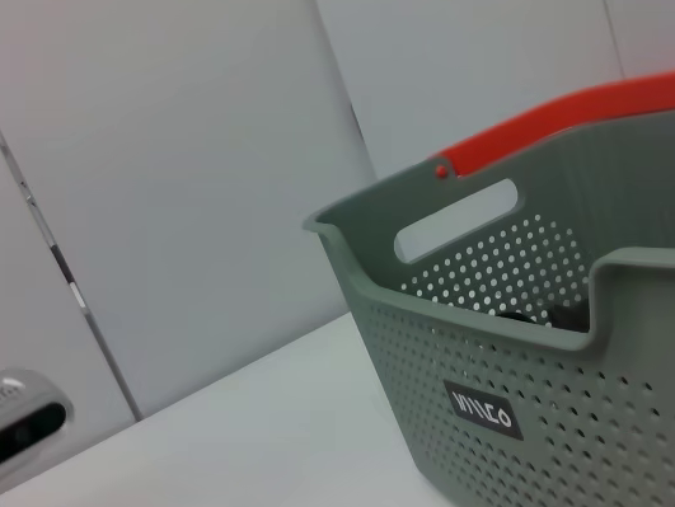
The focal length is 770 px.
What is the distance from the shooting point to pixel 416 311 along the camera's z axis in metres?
0.378

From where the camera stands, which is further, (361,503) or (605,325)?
(361,503)

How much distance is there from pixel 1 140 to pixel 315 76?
34.8 cm

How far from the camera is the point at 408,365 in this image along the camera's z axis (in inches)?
17.15

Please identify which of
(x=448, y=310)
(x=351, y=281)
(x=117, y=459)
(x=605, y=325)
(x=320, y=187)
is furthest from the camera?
(x=320, y=187)

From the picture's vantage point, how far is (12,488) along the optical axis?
0.814 meters

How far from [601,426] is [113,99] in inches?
25.94

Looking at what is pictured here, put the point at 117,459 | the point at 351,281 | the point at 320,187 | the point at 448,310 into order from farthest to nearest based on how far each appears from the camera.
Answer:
the point at 320,187, the point at 117,459, the point at 351,281, the point at 448,310

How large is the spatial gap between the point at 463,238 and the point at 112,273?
0.434m

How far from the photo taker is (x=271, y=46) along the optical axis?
2.865 feet

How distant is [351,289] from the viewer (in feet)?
1.499

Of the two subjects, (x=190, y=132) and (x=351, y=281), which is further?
(x=190, y=132)

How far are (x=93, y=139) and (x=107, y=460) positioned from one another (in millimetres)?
335

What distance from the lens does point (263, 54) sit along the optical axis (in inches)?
34.29

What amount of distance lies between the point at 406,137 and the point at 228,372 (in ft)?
1.120

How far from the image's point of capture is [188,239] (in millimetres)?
867

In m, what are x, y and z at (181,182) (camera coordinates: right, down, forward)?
(-0.174, -0.079, 0.855)

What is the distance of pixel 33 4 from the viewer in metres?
0.773

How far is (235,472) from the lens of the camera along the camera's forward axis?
648 millimetres

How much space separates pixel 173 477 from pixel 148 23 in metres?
0.466

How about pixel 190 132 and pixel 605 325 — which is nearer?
pixel 605 325

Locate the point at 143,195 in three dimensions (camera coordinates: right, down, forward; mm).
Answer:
(-213, -64, 840)

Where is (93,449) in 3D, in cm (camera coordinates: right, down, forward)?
(-26.4, 21.2, 82.6)
